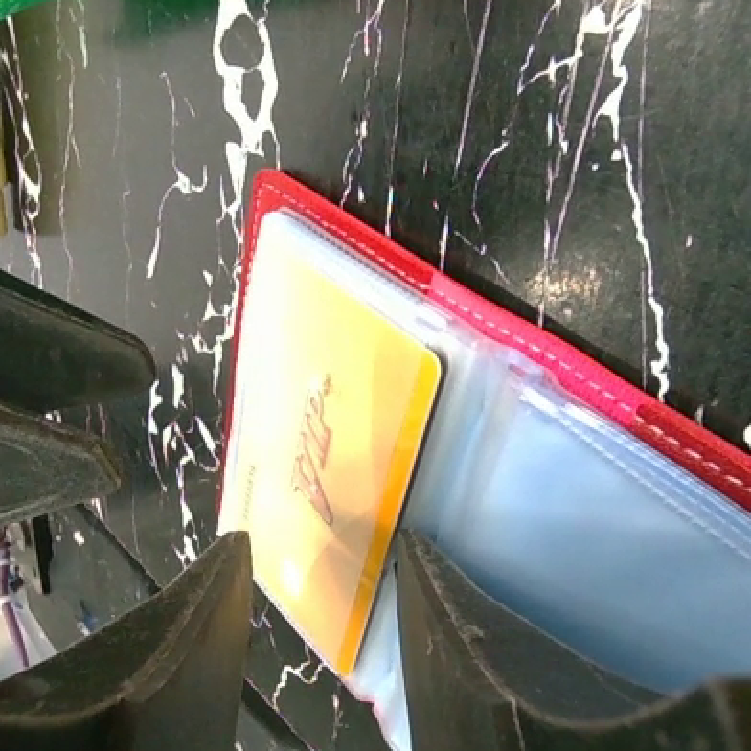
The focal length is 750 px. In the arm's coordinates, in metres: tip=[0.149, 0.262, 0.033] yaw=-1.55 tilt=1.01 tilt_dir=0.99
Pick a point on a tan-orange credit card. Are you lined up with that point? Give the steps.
Tan-orange credit card: pixel (336, 386)
Spot straight below the gripper: (359, 536)
Error right in the image ≈ -0.008 m
Error up in the image ≈ 0.030 m
Image right, in the arm's axes = (cos(yaw), sin(yaw)) = (cos(-1.55), sin(-1.55)) = (0.021, -1.000)
Image up, in the arm's axes = (-sin(yaw), cos(yaw)) = (1.000, 0.021)
Move = error right * image right + error up * image up = -0.008 * (0.021, -1.000) + 0.030 * (1.000, 0.021) = (0.030, 0.009) m
New position = tip + move = (0.149, 0.262) + (0.030, 0.009) = (0.179, 0.271) m
Length of the move = sqrt(0.030^2 + 0.009^2) = 0.031 m
Lined up (within 0.02 m)? 0.031 >= 0.02, so no
